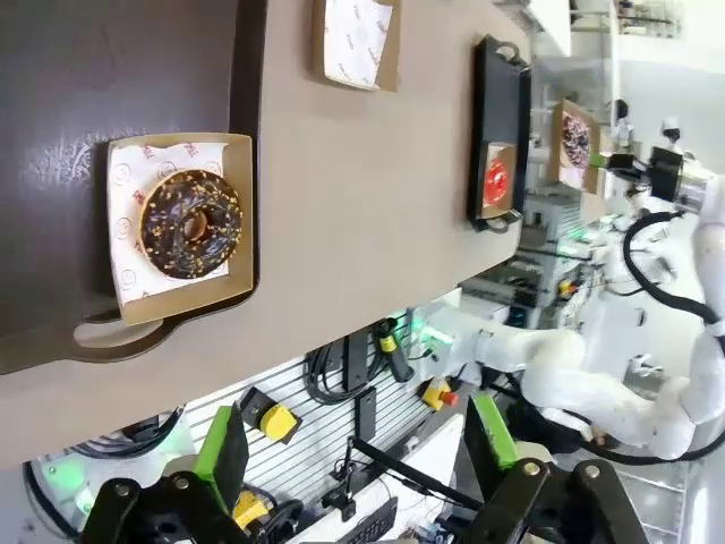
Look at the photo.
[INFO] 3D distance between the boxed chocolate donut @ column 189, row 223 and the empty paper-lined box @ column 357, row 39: 0.311 m.
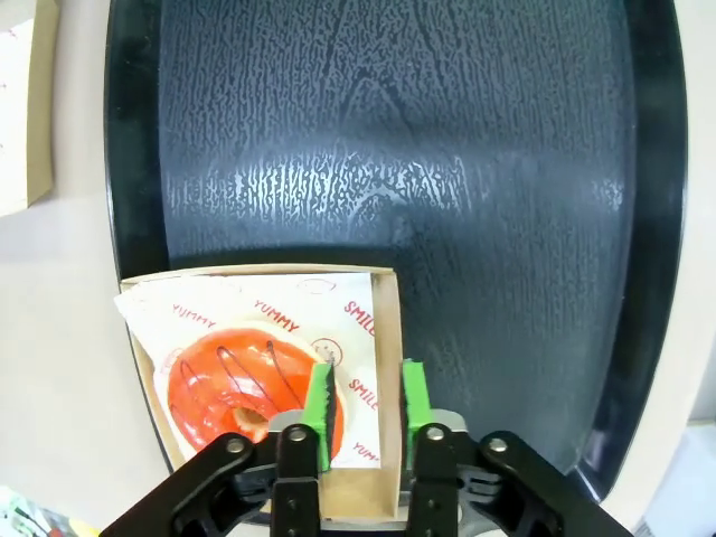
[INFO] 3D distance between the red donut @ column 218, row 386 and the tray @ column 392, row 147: 0.136 m.
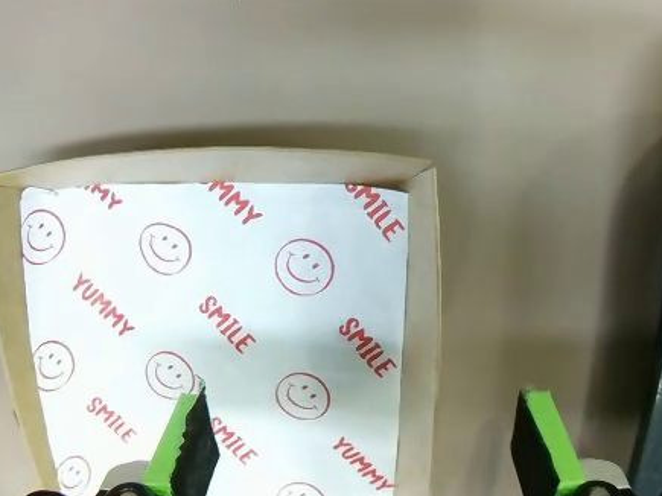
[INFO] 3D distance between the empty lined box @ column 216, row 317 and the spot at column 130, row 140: 0.062 m.
